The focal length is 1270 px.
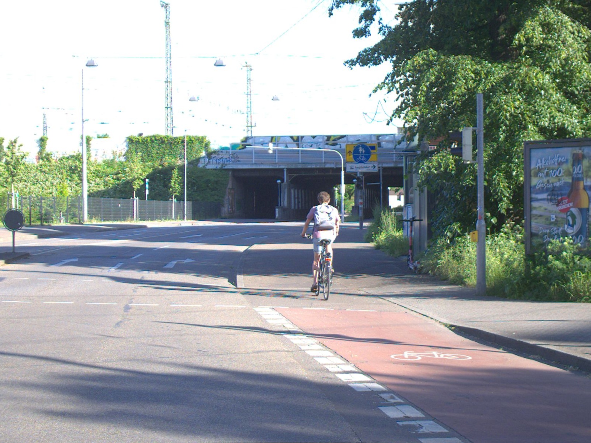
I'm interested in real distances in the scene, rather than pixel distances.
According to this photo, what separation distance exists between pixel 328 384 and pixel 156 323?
20.3 ft

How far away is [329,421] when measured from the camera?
899cm

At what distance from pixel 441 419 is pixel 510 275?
15.4 meters

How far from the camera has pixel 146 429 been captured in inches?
332

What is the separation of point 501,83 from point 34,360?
596 inches

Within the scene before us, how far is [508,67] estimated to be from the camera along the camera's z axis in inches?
1014

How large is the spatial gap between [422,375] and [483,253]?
533 inches

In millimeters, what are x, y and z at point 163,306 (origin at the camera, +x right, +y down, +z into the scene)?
(-2062, 1319, 19691)

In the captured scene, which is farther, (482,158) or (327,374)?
(482,158)

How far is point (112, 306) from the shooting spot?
19.4m

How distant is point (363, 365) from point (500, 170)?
13.3m

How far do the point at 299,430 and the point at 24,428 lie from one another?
72.4 inches

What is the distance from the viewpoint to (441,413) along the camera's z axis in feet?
30.5

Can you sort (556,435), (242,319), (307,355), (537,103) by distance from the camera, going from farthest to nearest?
(537,103) → (242,319) → (307,355) → (556,435)

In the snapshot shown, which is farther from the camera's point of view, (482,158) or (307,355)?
(482,158)

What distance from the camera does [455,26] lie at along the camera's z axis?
27428 mm

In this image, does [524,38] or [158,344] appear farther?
[524,38]

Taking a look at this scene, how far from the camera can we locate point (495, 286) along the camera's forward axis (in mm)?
22166

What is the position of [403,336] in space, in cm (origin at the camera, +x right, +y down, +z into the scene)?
(135, 143, 1590)

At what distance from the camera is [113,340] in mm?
14180

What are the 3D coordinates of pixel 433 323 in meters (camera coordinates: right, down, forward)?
(1.94, 1.43, 17.90)

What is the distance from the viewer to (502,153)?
82.3 feet

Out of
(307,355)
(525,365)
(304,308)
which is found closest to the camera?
(525,365)
